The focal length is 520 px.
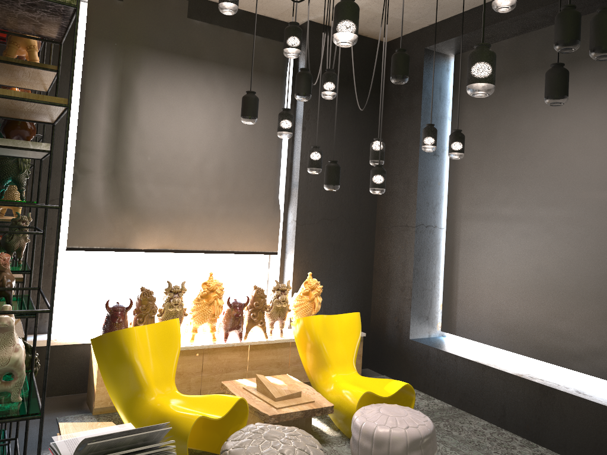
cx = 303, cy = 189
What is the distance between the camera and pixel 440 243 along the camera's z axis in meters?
5.91

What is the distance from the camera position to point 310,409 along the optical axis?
3934 mm

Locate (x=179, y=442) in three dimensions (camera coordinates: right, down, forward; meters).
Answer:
(-0.77, 1.58, 3.27)

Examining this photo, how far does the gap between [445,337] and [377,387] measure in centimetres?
180

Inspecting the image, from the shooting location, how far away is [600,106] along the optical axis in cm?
450

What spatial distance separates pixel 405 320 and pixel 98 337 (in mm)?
3285

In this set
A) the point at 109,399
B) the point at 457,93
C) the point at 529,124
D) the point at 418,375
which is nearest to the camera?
the point at 109,399

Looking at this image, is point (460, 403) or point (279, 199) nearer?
point (460, 403)

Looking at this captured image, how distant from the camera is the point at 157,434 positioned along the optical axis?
240 cm

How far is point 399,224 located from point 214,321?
2.37 m

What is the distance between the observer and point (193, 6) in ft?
17.7

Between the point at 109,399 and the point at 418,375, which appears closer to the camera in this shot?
the point at 109,399

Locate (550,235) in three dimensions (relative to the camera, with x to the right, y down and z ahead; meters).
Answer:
(2.26, 0.42, 4.80)

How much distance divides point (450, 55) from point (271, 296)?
3383 millimetres

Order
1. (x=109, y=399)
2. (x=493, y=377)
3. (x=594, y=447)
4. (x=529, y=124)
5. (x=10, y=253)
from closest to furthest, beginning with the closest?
(x=10, y=253) → (x=594, y=447) → (x=109, y=399) → (x=493, y=377) → (x=529, y=124)

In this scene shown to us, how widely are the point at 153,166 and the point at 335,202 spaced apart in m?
2.07

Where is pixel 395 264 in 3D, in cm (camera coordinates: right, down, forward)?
(104, 85, 595)

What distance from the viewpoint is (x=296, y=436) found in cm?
326

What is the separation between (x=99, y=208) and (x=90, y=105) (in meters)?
0.96

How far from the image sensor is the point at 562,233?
4.70 metres

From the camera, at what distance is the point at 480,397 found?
480 centimetres

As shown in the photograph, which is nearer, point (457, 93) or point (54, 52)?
point (54, 52)

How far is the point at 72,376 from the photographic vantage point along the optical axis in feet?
15.6
